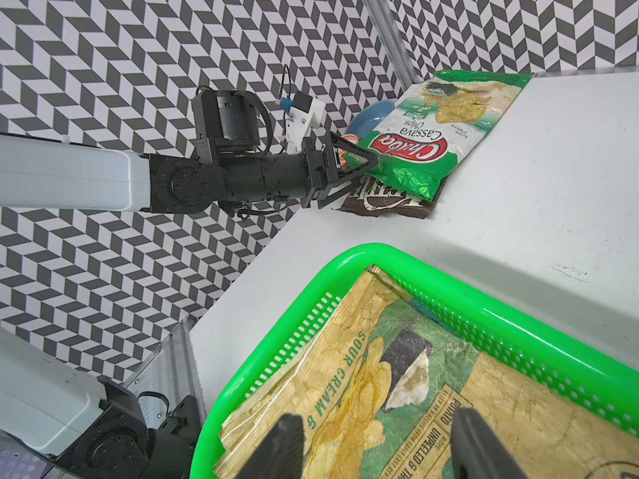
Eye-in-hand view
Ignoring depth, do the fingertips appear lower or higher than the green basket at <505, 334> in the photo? In the photo, the fingertips appear lower than the green basket at <505, 334>.
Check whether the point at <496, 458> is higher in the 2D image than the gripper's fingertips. No.
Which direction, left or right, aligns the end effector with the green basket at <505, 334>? For the green basket at <505, 334>, it's right.
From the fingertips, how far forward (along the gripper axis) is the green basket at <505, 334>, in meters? Around 0.100m to go.
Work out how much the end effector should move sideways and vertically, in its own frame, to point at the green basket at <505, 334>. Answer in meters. Shift 0.100m right and 0.056m down.
